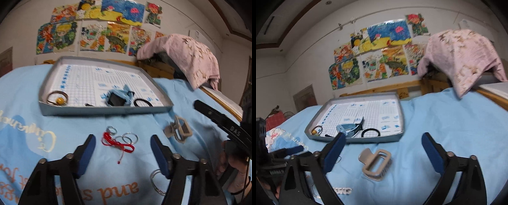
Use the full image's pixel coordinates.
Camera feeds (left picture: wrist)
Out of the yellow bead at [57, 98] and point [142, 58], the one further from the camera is point [142, 58].
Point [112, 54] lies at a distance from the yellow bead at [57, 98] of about 0.995m.
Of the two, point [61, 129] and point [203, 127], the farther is point [203, 127].
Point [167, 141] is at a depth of 0.177m.
